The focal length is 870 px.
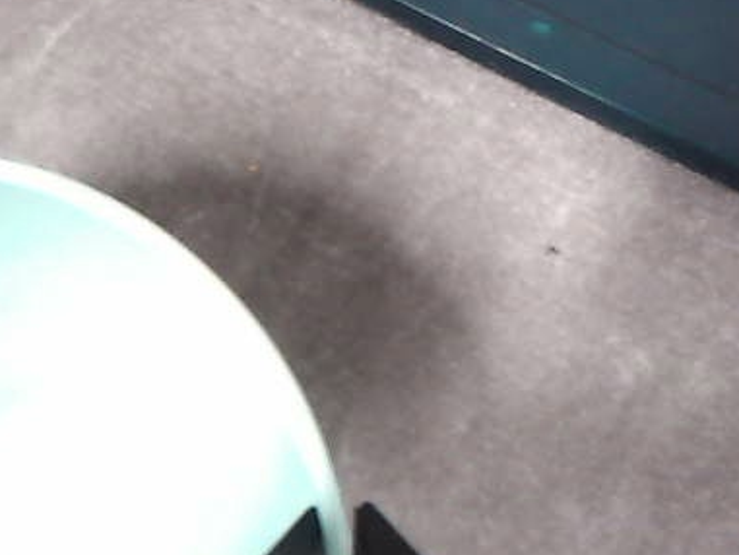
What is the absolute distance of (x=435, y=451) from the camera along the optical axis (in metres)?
0.160

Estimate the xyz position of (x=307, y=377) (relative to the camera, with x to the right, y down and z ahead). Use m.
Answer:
(-0.012, 0.019, 0.165)

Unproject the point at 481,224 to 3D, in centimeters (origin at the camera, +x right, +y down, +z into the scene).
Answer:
(2.1, -1.0, 16.5)

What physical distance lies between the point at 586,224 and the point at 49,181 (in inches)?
3.75

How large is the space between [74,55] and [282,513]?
0.103 metres

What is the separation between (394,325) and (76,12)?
3.63 inches

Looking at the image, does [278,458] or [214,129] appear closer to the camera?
[278,458]

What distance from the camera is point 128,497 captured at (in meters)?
0.161

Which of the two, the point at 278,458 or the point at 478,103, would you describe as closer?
the point at 278,458

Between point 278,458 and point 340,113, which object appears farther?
point 340,113

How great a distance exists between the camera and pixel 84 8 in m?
0.182

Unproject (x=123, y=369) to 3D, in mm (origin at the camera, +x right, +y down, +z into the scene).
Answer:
(-45, 17, 157)

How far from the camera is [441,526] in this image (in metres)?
0.158

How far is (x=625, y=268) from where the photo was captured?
0.161 meters

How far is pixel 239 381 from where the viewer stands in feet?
0.485

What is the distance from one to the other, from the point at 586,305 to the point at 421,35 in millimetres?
60

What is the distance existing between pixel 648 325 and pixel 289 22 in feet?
0.295

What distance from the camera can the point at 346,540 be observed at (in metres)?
0.103

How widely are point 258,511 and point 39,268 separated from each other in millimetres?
56

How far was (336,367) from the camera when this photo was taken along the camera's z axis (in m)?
0.165

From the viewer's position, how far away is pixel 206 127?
17.5cm
